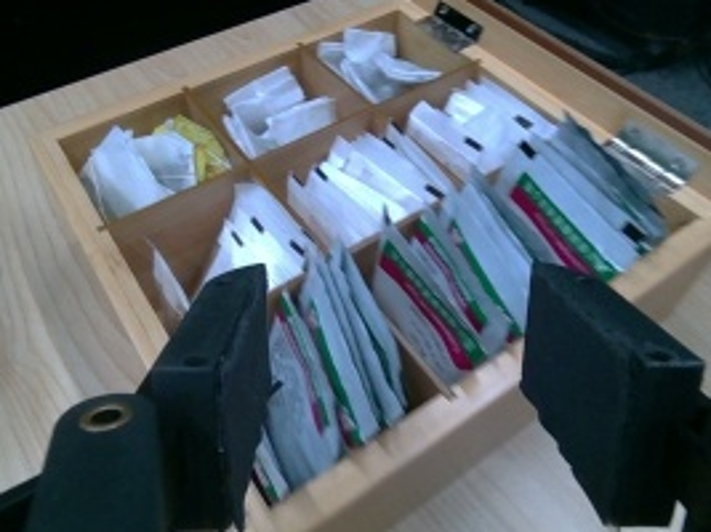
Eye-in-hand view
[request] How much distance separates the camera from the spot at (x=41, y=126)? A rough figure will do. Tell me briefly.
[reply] Around 39 centimeters.
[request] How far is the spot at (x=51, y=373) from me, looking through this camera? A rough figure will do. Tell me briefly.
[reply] Somewhere near 28 centimeters.
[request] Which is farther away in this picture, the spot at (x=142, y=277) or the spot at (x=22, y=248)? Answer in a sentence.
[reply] My answer is the spot at (x=22, y=248).
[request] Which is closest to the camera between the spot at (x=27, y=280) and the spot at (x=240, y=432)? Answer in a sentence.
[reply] The nearer one is the spot at (x=240, y=432).
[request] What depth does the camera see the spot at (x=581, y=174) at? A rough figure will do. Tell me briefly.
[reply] 24 centimeters.
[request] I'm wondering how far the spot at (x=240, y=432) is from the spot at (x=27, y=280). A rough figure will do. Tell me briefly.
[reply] approx 29 centimeters
